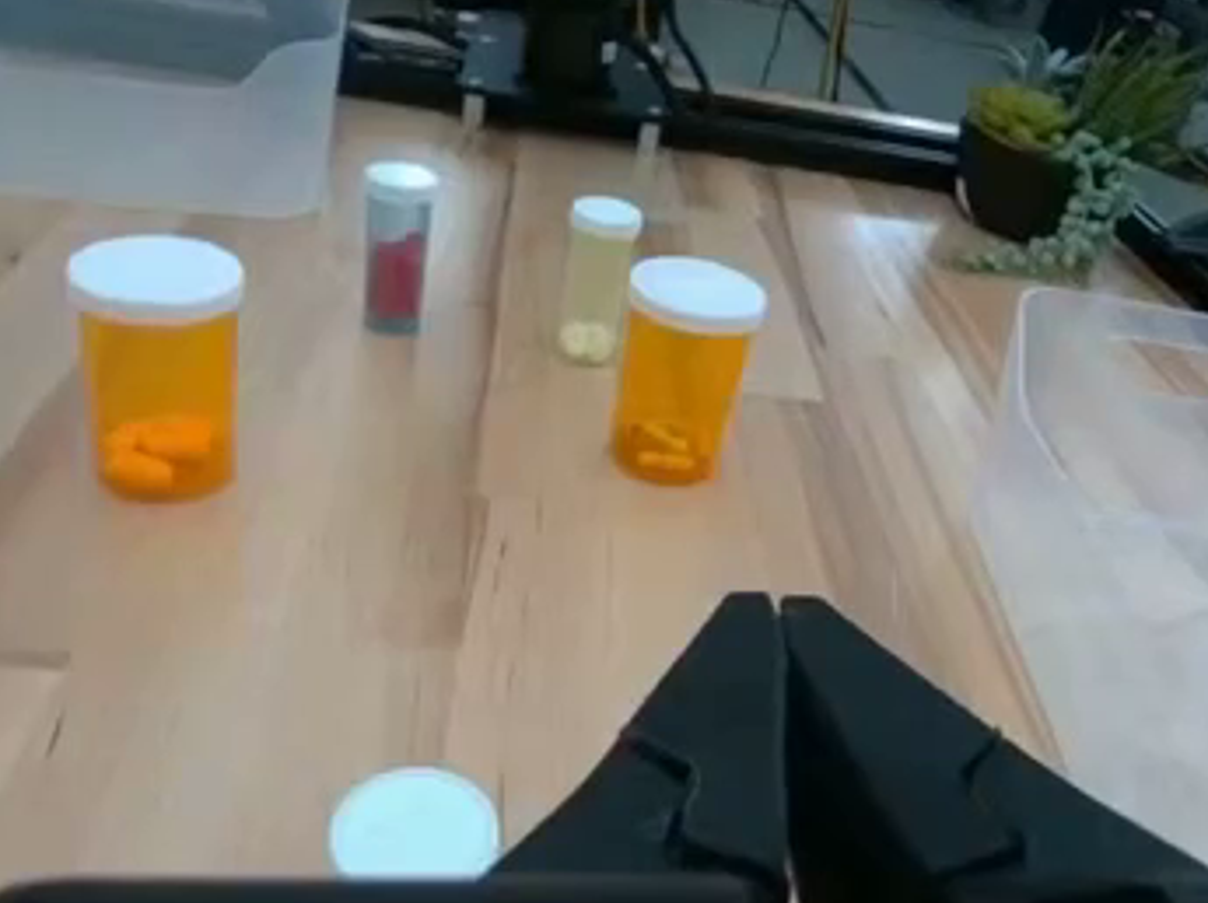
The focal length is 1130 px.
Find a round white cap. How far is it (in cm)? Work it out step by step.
Position in the image: (698, 295)
Edges: (633, 283), (763, 309)
Apparent size = sqrt((763 - 633)^2 + (309 - 283)^2) = 133 px
Real size ≈ 4.2 cm
Distance = focal length * real size / apparent size = 1130 * 4.2 / 133 = 35.7 cm
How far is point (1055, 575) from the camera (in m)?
0.355
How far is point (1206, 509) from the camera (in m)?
0.435
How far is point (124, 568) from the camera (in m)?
0.284
